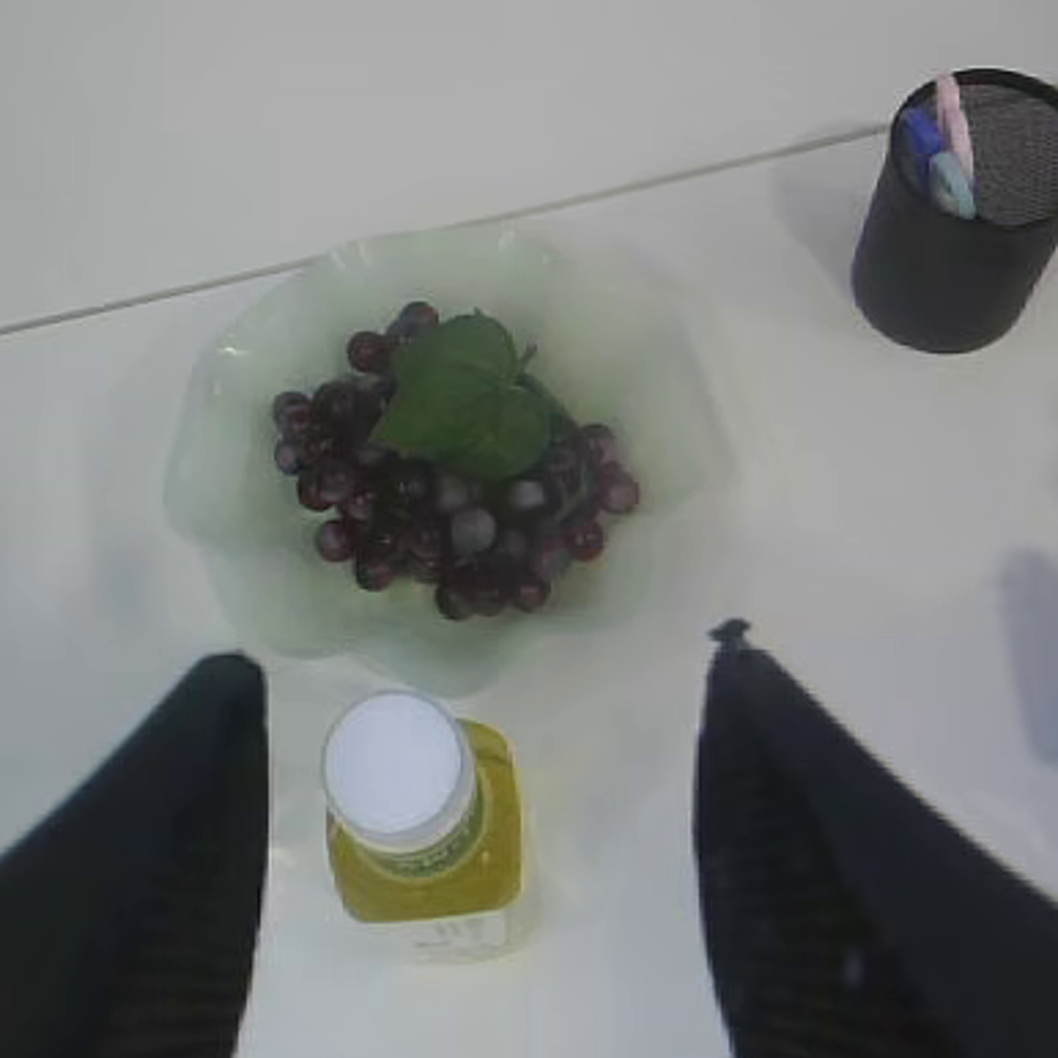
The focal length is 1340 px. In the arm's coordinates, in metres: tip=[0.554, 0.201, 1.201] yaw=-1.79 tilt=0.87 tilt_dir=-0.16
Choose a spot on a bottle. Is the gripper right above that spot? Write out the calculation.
Bottle: pixel (420, 823)
Spot straight below the gripper: (551, 1045)
Offset right in the image ≈ -0.030 m
Offset up in the image ≈ 0.041 m
Image right, in the arm's axes = (cos(yaw), sin(yaw)) = (cos(-1.79), sin(-1.79)) = (-0.217, -0.976)
Image up, in the arm's axes = (-sin(yaw), cos(yaw)) = (0.976, -0.217)
Move = offset right × image right + offset up × image up = -0.030 × (-0.217, -0.976) + 0.041 × (0.976, -0.217) = (0.047, 0.020) m
Target = tip + move = (0.554, 0.201) + (0.047, 0.020) = (0.601, 0.221) m
Distance to move = √(0.047² + 0.020²) = 0.051 m
Lined up (within 0.02 m)? 0.051 ≥ 0.02, so no
